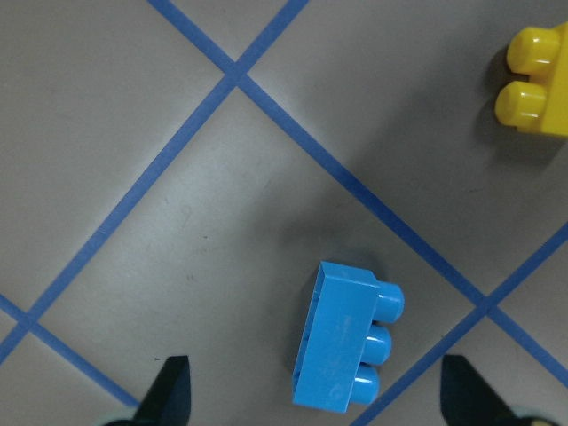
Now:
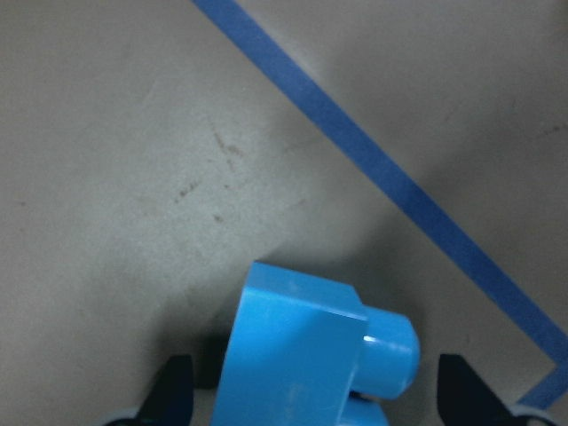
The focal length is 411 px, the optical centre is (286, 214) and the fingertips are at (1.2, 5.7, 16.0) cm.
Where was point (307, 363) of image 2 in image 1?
[353, 308]
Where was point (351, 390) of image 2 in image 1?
[373, 320]
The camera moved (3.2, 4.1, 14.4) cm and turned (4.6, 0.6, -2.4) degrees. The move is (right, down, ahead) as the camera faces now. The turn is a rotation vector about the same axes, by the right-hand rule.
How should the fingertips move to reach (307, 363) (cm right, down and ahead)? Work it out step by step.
Same point in image 1: (353, 308)
Lens distortion: small
With the camera's turn undone = (353, 308) rotated by (-4.6, -0.6, 2.4) degrees = (345, 346)
Shift in x = 345 − 307 = 38 px
Pixels from centre = 345 − 286 = 59 px
Depth = (focal length × move right − pixels from centre × move ahead) / shift = (411 × 3.2 − 59 × 14.4) / 38 = (1315.2 − 849.6) / 38 = 465.6 / 38 = 12.3 cm
Right of the camera = (x − centre x) × depth / focal length = (307 − 286) × 12.3 / 411 = 0.6 cm
Down from the camera = (y − centre y) × depth / focal length = (363 − 214) × 12.3 / 411 = 4.5 cm
From the fingertips = (right, down, depth) − fingertips = (0.6, 4.5, 12.3) − (1.2, 5.7, 16.0) = (-0.6, -1.2, -3.7) cm
Would closing now pinch that exact spot? maybe
